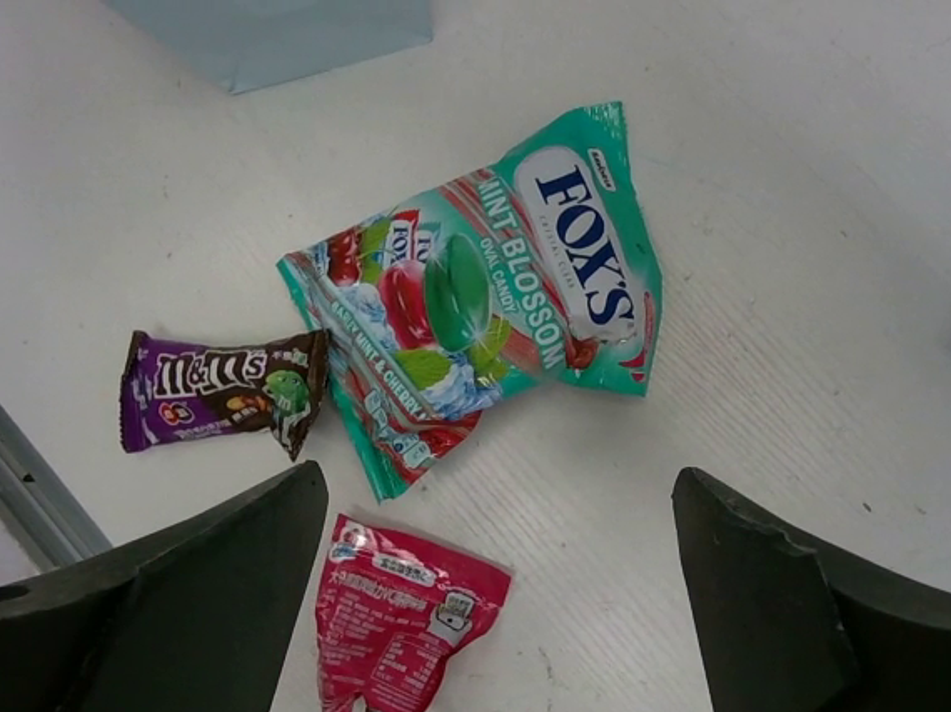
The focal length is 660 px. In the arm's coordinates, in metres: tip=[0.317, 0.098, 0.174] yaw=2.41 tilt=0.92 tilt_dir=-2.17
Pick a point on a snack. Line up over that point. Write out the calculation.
Snack: at (186, 391)
Spot straight below the gripper: (570, 453)
Offset right in the picture ≈ -0.181 m
Offset up in the picture ≈ 0.027 m
Picture right, in the arm's axes = (cos(yaw), sin(yaw)) = (cos(2.41), sin(2.41)) = (-0.744, 0.668)
Picture up, in the arm's axes = (-sin(yaw), cos(yaw)) = (-0.668, -0.744)
Move = offset right · picture right + offset up · picture up = -0.181 · (-0.744, 0.668) + 0.027 · (-0.668, -0.744) = (0.117, -0.141) m
Goal = tip + move = (0.317, 0.098) + (0.117, -0.141) = (0.434, -0.043) m
Length of the move = √(0.117² + (-0.141)²) = 0.183 m
Lined up before moving (within 0.02 m)? 0.183 ≥ 0.02, so no
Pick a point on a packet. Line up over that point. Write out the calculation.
Packet: at (404, 601)
Spot straight below the gripper: (570, 453)
Offset right in the picture ≈ -0.080 m
Offset up in the picture ≈ -0.073 m
Picture right, in the arm's axes = (cos(yaw), sin(yaw)) = (cos(2.41), sin(2.41)) = (-0.744, 0.668)
Picture up, in the arm's axes = (-sin(yaw), cos(yaw)) = (-0.668, -0.744)
Move = offset right · picture right + offset up · picture up = -0.080 · (-0.744, 0.668) + (-0.073) · (-0.668, -0.744) = (0.108, 0.001) m
Goal = tip + move = (0.317, 0.098) + (0.108, 0.001) = (0.425, 0.099) m
Length of the move = √(0.108² + 0.001²) = 0.108 m
Lined up before moving (within 0.02 m)? 0.108 ≥ 0.02, so no
